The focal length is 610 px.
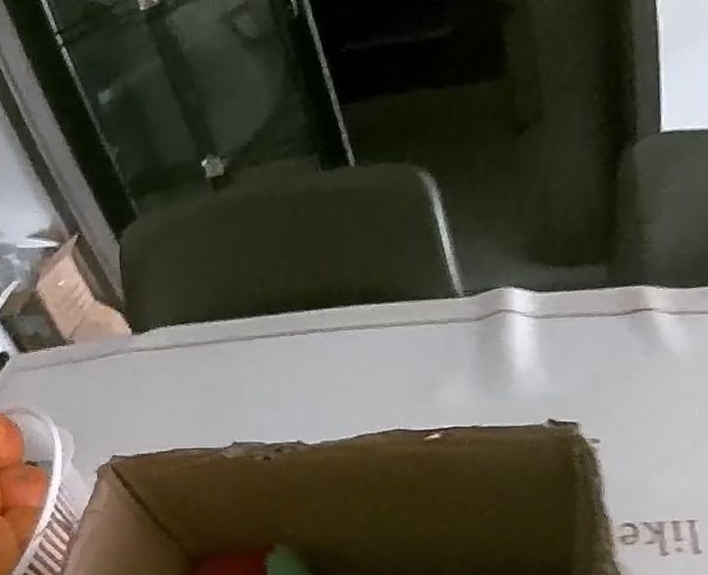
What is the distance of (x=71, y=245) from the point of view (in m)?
1.66

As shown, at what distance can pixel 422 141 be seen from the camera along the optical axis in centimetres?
268.2

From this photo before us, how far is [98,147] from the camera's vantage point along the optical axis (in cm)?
160.7

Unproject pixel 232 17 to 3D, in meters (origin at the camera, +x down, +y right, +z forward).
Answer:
(-0.663, -0.295, 1.343)

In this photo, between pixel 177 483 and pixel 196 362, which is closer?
pixel 177 483

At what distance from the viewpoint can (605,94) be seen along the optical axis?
138.6 centimetres

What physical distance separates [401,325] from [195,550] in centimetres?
29.6

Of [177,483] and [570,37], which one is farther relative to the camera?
[570,37]

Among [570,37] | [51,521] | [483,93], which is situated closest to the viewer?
[51,521]

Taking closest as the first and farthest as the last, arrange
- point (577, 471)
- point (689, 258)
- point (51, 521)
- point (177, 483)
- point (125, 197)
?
1. point (577, 471)
2. point (177, 483)
3. point (51, 521)
4. point (689, 258)
5. point (125, 197)

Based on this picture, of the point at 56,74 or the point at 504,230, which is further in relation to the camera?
the point at 504,230

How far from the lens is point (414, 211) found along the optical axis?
559mm

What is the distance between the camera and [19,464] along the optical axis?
0.47 metres

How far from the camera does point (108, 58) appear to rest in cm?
145.4

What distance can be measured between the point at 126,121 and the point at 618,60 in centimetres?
125.1

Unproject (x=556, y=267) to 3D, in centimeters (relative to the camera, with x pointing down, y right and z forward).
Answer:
(-7.3, 58.3, 171.2)

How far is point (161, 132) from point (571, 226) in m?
1.16

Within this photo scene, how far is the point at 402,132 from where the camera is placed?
2.82 meters

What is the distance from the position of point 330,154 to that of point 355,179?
98.2 centimetres

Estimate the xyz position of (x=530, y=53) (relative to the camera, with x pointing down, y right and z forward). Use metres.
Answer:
(-0.601, 0.412, 1.389)

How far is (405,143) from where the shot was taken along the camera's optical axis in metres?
2.70

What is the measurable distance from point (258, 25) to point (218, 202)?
91.3 centimetres

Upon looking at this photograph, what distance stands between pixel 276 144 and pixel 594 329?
120.0cm
